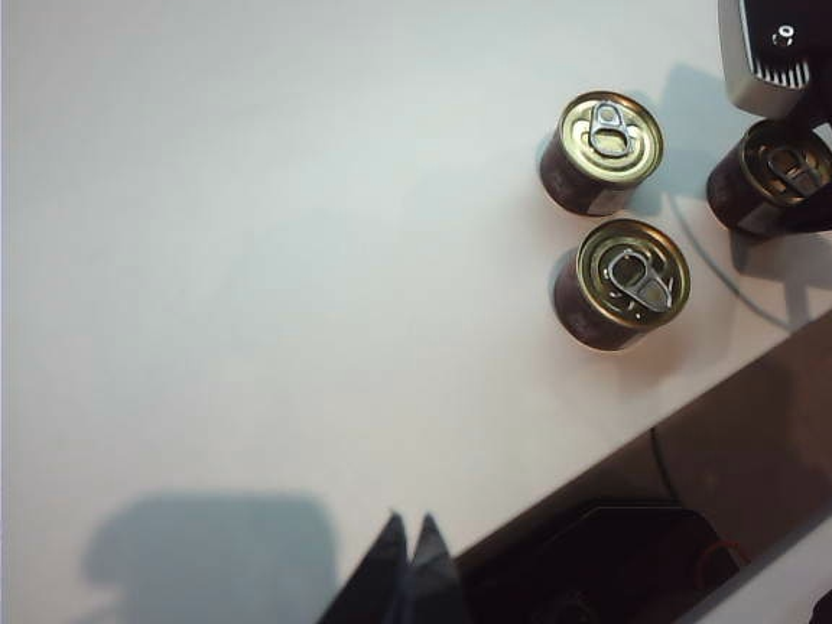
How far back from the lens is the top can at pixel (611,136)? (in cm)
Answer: Roughly 32.2 cm from the viewpoint.
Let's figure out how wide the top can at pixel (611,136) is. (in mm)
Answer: roughly 53 mm
